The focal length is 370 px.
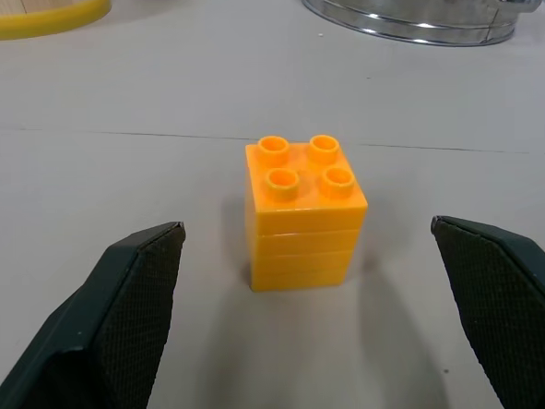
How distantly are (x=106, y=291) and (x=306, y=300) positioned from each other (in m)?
0.07

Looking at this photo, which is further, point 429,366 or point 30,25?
point 30,25

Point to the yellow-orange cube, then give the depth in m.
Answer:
[305,212], 0.101 m

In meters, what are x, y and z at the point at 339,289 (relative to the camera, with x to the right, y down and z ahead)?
(0.023, 0.029, 0.124)

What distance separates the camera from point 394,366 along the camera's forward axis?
10.5cm

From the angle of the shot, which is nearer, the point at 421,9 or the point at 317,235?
the point at 317,235

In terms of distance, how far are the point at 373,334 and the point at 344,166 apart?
53 millimetres

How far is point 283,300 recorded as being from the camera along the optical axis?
0.392 ft

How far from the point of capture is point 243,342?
107 millimetres

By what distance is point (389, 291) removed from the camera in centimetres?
12.4

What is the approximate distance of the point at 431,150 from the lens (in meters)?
0.19

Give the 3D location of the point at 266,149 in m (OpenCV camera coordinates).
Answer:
(-0.002, -0.018, 0.117)

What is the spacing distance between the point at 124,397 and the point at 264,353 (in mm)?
50

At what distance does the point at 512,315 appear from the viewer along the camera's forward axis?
67 millimetres

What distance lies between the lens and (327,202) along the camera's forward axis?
4.03 inches

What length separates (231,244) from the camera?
134mm

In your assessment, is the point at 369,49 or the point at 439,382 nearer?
the point at 439,382

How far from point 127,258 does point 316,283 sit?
0.228 ft
